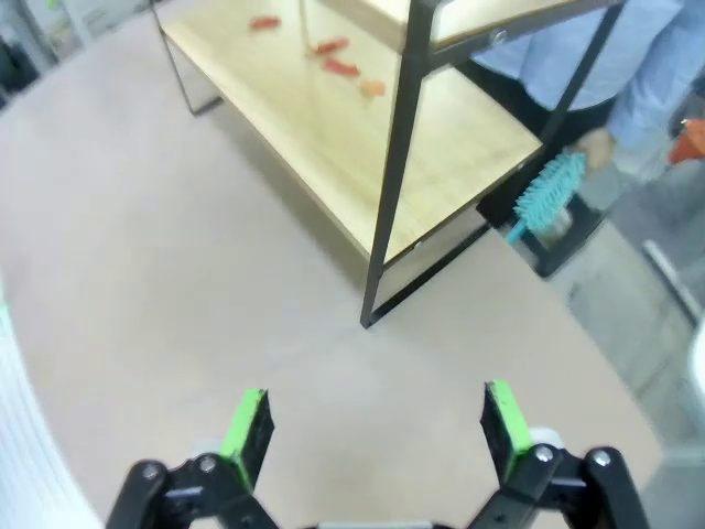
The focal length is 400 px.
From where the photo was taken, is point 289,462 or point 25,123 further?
point 25,123

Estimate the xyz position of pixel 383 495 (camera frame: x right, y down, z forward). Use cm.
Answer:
(4.1, 21.2, 34.9)

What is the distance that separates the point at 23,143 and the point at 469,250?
0.871 metres

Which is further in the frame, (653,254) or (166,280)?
(653,254)

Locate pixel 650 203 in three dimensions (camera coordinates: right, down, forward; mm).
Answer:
(1279, -300, 1302)

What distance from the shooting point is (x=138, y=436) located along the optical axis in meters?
0.394

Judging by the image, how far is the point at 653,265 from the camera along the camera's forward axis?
120.6cm

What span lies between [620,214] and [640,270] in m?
0.244

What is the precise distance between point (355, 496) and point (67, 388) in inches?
14.96

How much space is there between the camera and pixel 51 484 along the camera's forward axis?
0.409m

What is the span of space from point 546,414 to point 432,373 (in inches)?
5.06

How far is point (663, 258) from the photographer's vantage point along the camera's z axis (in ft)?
3.970

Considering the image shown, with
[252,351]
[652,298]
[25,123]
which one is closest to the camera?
[252,351]

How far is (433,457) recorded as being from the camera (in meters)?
0.356

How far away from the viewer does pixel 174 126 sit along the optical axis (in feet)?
1.842

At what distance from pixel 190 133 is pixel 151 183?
95 mm

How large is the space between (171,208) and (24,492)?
0.496 meters

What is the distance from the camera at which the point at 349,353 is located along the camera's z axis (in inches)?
16.00

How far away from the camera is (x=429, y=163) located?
295mm

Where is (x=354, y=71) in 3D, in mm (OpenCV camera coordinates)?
(11, -188, 338)

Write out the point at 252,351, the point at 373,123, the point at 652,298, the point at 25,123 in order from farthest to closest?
the point at 652,298
the point at 25,123
the point at 252,351
the point at 373,123

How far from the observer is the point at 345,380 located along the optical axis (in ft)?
1.300

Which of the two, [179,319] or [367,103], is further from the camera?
[179,319]
